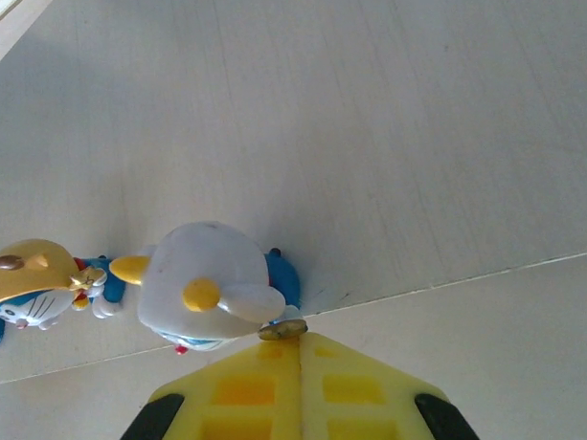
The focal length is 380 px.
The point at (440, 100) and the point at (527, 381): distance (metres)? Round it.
0.10
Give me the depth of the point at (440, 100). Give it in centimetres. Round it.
9
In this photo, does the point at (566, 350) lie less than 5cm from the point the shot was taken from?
No.
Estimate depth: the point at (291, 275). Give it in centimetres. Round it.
10
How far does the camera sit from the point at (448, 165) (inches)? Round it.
3
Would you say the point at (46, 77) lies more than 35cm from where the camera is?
No.
